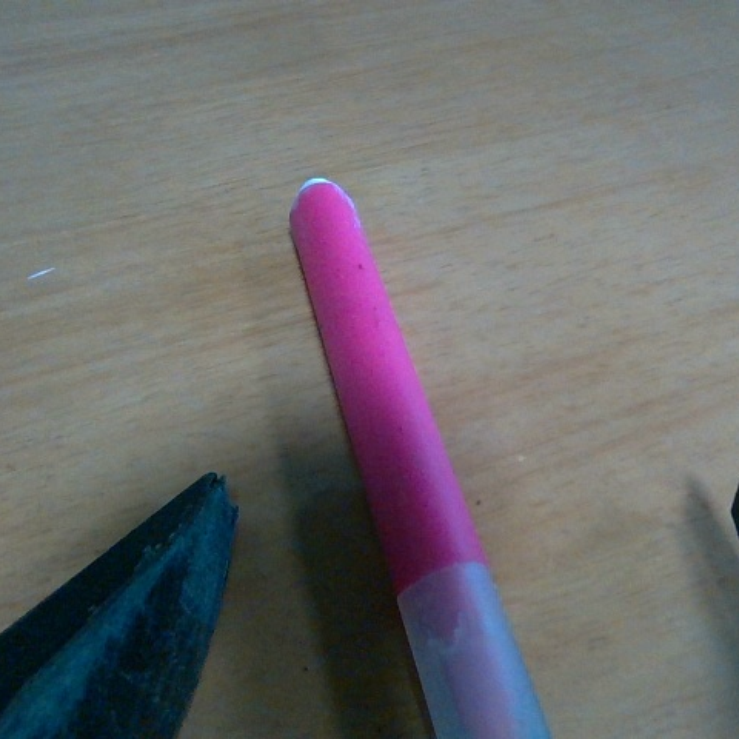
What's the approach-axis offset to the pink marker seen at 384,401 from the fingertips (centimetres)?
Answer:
The pink marker seen at 384,401 is 1.7 cm ahead.
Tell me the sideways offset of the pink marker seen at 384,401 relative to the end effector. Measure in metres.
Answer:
Should be 0.015 m to the left.
